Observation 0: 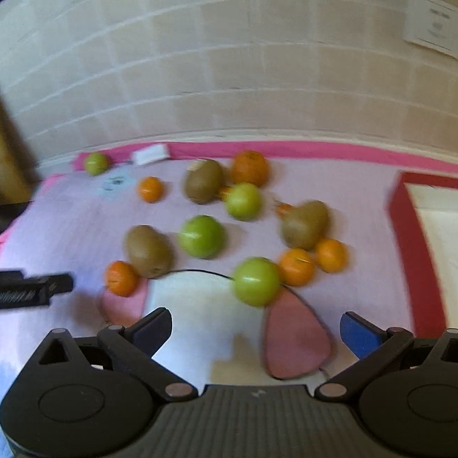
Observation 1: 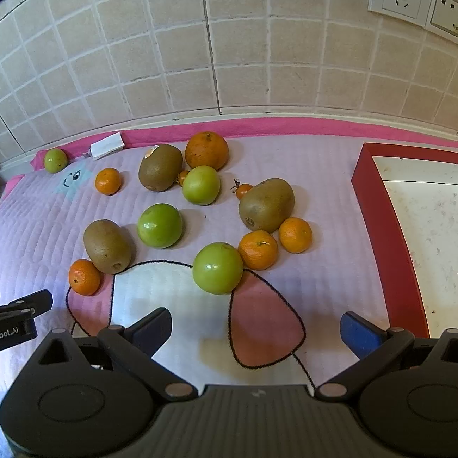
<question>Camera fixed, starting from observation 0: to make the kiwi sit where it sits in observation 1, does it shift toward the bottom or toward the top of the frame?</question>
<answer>toward the top</answer>
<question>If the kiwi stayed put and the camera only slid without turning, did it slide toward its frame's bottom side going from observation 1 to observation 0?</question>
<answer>no</answer>
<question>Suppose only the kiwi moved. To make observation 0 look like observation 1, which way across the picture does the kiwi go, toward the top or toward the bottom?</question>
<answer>toward the top</answer>
